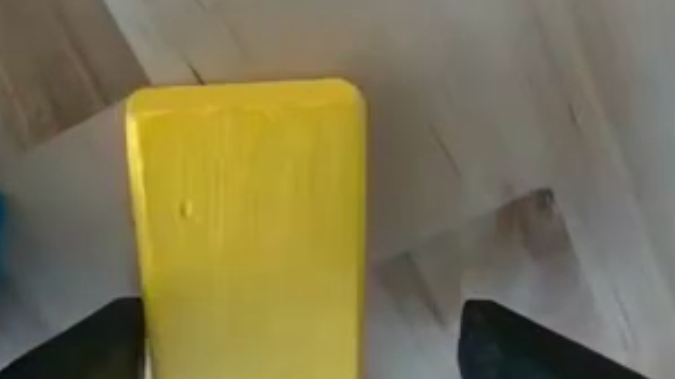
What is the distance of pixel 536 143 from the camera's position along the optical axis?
10.9 centimetres

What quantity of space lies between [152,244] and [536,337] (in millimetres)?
50

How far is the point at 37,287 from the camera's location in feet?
0.34

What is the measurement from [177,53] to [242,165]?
0.066ft

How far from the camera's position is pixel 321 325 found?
97mm

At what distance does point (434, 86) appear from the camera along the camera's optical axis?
104mm

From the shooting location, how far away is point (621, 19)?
0.10 m

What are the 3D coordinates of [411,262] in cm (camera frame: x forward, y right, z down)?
(11.3, 1.1, 1.1)

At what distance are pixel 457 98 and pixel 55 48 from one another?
5.5 centimetres

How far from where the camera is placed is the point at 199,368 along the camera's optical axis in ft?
0.32

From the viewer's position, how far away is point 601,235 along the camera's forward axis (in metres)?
0.12

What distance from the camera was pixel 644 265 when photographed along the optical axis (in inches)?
4.68

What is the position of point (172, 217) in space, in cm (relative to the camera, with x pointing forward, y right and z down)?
(9.0, -2.1, 0.4)

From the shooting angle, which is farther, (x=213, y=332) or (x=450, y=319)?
(x=450, y=319)

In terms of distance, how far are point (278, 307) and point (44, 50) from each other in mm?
46

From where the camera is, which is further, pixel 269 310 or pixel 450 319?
pixel 450 319

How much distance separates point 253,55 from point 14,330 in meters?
0.06

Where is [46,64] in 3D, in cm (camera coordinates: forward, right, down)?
(9.5, -3.9, -1.7)

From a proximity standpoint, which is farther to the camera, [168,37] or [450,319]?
[450,319]

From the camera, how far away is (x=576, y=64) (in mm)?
106

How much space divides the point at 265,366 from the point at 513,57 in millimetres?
54
